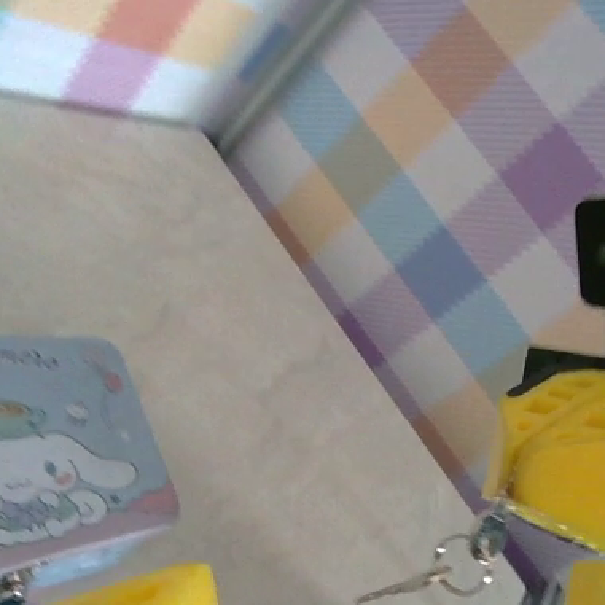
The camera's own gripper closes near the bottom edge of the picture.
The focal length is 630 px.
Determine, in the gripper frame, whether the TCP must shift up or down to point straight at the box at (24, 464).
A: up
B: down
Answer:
B
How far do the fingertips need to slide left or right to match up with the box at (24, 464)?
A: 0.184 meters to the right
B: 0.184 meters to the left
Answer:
B
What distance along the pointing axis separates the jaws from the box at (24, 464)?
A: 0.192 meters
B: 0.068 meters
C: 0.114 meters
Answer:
A
